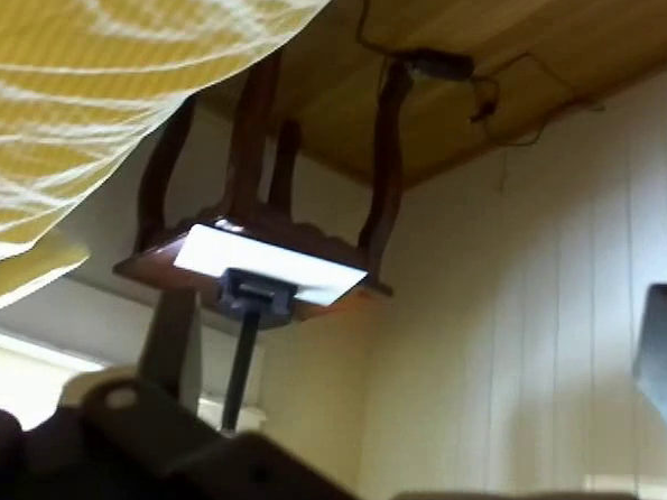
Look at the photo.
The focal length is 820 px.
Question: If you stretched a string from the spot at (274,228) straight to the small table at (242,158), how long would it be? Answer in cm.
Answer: Around 14.9 cm.

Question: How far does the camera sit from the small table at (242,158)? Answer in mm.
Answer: Around 1590 mm.

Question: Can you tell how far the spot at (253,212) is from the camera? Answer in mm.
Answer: Around 1584 mm.

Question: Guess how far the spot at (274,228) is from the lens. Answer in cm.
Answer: Around 160.0 cm.

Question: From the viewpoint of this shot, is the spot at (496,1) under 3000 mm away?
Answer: Yes.

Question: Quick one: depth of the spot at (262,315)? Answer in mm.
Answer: Around 1799 mm.

